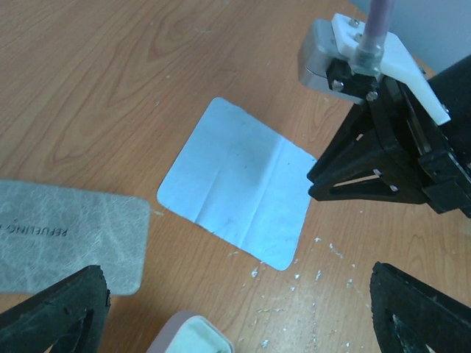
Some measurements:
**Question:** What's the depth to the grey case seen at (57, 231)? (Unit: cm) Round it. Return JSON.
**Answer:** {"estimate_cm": 18}

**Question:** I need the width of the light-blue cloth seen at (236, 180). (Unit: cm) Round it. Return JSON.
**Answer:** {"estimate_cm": 14}

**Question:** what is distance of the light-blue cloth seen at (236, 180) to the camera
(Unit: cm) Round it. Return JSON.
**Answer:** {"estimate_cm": 28}

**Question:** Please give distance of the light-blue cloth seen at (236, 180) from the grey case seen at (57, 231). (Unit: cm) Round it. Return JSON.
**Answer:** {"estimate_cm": 16}

